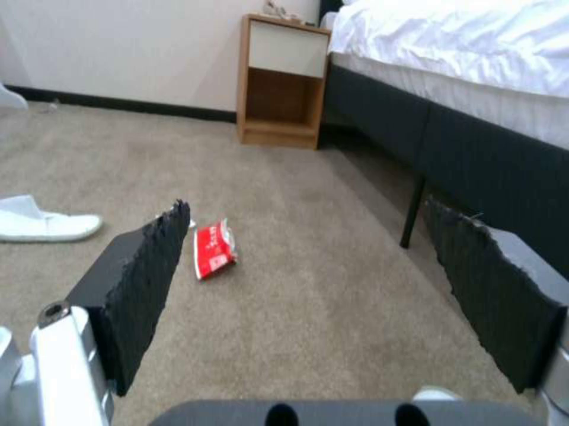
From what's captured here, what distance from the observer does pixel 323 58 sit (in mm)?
1351

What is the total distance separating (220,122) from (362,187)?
33.43 inches

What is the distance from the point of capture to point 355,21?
1.112 metres

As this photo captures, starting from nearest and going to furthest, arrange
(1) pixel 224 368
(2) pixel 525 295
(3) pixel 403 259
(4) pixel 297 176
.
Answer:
(2) pixel 525 295, (1) pixel 224 368, (3) pixel 403 259, (4) pixel 297 176

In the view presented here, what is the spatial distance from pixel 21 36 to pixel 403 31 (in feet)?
5.364

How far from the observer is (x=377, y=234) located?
906 millimetres

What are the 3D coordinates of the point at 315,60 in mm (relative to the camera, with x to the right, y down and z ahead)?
(137, -527, 1344)

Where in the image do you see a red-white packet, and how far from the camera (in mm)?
(215, 249), 674 mm

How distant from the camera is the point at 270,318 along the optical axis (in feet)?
1.899

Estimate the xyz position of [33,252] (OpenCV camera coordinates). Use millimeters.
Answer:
(-548, 69, 620)

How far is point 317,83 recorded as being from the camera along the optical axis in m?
1.435

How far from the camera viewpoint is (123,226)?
74.2 cm

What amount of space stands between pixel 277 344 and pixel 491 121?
1.844 feet

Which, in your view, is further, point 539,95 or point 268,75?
point 268,75

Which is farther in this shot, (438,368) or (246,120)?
(246,120)

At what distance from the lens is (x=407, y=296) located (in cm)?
69.4

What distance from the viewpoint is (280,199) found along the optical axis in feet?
3.268

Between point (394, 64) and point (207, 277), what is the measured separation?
710 millimetres
